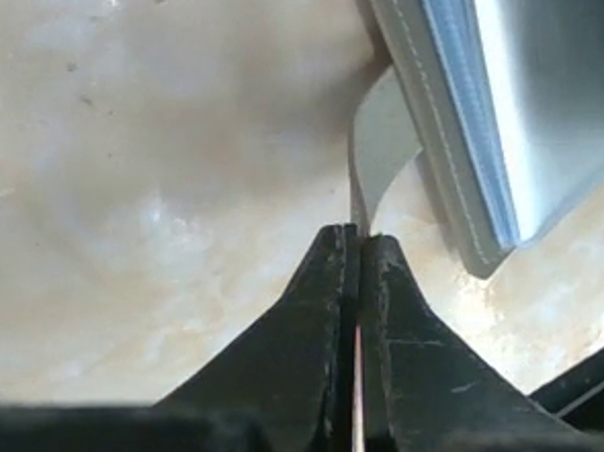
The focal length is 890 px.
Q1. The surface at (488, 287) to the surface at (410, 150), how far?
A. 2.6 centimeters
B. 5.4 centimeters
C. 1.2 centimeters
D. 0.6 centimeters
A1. B

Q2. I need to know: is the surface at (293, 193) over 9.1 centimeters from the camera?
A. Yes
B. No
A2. A

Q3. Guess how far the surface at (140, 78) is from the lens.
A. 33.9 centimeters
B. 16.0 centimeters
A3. B

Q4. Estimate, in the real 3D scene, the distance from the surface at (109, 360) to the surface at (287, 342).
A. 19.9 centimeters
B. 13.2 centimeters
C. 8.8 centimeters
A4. C

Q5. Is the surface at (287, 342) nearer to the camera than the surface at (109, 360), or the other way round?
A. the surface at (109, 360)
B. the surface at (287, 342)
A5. B

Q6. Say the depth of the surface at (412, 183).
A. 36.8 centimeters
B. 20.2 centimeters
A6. B

